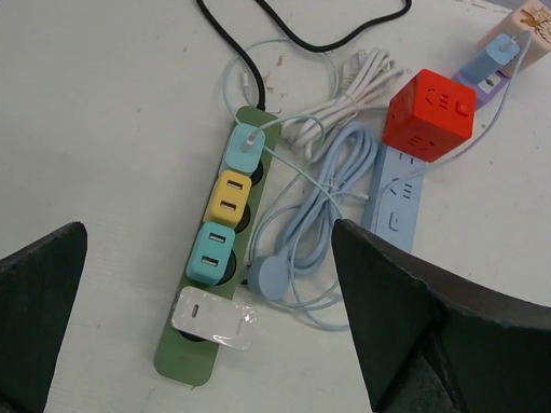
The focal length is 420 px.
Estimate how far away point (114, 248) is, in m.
0.369
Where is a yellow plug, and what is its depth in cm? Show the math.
Pixel: (232, 196)
Opposite edges: (221, 223), (237, 172)
Apparent size = sqrt((237 - 221)^2 + (223 - 172)^2) = 53 px
Actual size ≈ 4.2 cm
Distance from the camera = focal length * actual size / apparent size = 420 * 4.2 / 53 = 33.3 cm
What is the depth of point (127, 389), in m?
0.330
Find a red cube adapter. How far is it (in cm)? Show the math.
Pixel: (429, 115)
Opposite edges: (390, 100), (471, 133)
Apparent size = sqrt((471 - 390)^2 + (133 - 100)^2) = 87 px
Actual size ≈ 8.1 cm
Distance from the camera = focal length * actual size / apparent size = 420 * 8.1 / 87 = 39.1 cm
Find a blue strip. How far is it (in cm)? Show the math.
Pixel: (399, 202)
Opposite edges: (369, 192), (418, 203)
Apparent size = sqrt((418 - 369)^2 + (203 - 192)^2) = 50 px
Actual size ≈ 4.8 cm
Distance from the camera = focal length * actual size / apparent size = 420 * 4.8 / 50 = 40.3 cm
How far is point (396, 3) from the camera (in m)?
0.545
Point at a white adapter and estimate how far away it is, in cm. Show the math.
Pixel: (217, 319)
Opposite edges: (173, 305), (251, 331)
Apparent size = sqrt((251 - 173)^2 + (331 - 305)^2) = 82 px
Actual size ≈ 5.5 cm
Distance from the camera = focal length * actual size / apparent size = 420 * 5.5 / 82 = 28.2 cm
